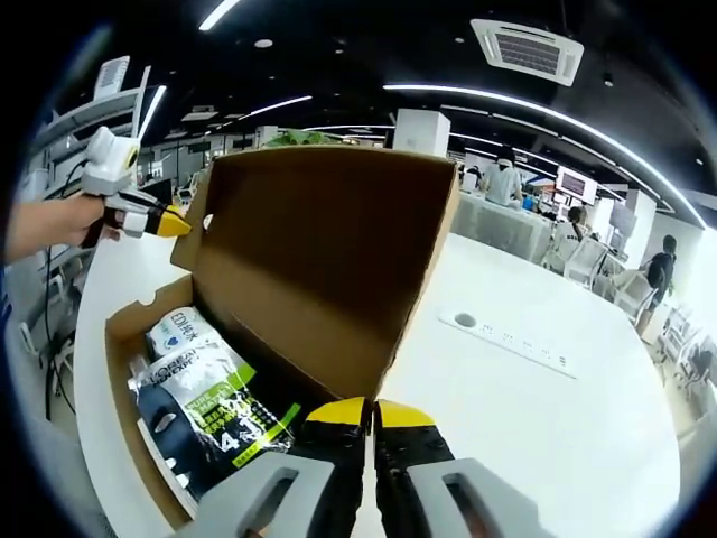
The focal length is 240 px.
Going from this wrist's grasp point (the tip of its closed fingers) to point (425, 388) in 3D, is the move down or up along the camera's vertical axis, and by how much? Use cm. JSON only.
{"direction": "down", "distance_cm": 6.7}

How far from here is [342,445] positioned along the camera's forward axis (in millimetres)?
67

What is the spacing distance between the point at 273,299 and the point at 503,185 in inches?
107.46

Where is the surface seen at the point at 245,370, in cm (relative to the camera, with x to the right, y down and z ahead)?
(-10.8, 7.3, 17.9)

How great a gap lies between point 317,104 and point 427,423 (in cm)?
631.0

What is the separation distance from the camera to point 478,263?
65.4 cm

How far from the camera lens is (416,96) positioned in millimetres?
3806

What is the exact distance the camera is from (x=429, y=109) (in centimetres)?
431.2

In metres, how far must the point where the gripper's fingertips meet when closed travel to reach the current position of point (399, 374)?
0.16

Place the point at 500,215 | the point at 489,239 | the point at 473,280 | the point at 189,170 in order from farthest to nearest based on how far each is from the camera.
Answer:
the point at 189,170, the point at 489,239, the point at 500,215, the point at 473,280

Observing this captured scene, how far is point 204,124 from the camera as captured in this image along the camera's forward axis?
405.8 cm

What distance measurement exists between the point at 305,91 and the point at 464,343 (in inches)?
221.41

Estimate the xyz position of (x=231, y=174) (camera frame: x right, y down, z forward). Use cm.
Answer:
(-16.0, -13.2, 21.8)

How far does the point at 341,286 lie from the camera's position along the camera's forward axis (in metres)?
0.15

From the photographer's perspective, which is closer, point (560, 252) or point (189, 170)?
point (560, 252)

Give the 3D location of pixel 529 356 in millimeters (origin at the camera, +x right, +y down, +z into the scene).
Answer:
(270, 117, 319)

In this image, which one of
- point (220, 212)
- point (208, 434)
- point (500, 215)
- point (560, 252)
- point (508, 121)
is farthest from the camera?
point (508, 121)

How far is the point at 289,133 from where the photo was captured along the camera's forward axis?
404 millimetres

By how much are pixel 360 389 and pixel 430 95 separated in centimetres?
554.6

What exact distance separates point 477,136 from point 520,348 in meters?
6.67

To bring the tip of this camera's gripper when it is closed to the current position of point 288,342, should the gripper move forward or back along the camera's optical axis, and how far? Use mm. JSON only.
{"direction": "forward", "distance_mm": 40}

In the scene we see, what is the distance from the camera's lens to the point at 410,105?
4.29 m

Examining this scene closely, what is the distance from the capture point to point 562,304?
49.8 cm

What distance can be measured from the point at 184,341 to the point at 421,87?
4662 mm

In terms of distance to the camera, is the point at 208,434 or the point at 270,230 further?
the point at 270,230

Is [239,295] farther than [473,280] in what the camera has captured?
No

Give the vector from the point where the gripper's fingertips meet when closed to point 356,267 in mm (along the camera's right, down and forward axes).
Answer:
(-18, -67, 14)
